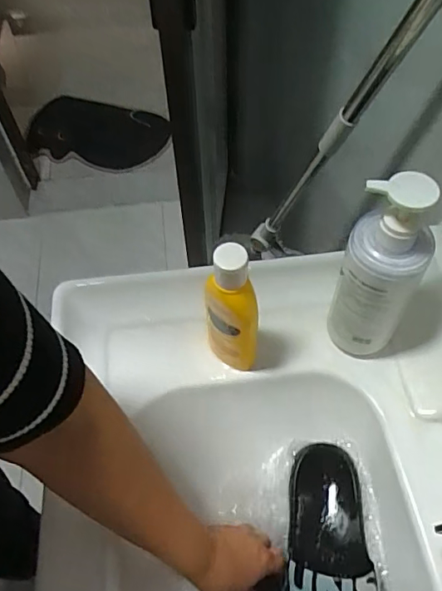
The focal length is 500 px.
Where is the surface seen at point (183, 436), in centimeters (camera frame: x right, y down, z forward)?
(-4.6, 17.0, 60.5)

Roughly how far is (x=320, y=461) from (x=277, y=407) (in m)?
0.083

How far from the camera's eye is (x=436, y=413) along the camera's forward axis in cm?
55.1

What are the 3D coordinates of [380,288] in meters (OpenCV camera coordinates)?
(0.151, -0.007, 0.474)

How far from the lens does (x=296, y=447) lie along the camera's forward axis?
24.13 inches

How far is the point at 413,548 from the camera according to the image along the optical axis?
1.834 feet

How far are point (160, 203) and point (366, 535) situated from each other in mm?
1446

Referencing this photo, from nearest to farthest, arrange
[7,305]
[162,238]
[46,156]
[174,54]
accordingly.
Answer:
[7,305], [174,54], [162,238], [46,156]

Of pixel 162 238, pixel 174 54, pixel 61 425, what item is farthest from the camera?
pixel 162 238

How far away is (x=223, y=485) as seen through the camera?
1.968 ft

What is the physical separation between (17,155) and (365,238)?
1608 mm

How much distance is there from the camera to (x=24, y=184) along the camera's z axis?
1.817 metres

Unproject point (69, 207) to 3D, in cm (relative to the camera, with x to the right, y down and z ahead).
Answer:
(-58.0, -33.6, 194.8)

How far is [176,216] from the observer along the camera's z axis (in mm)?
1808

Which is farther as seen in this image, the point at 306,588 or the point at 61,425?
the point at 306,588

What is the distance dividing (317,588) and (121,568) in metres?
0.197

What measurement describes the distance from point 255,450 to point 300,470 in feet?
0.194

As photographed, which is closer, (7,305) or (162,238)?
(7,305)

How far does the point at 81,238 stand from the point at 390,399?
142.6 centimetres

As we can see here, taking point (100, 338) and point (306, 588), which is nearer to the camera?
point (306, 588)

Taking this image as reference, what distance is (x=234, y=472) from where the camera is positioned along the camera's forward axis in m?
0.603

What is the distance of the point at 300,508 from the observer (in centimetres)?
58.6

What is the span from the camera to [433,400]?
554mm
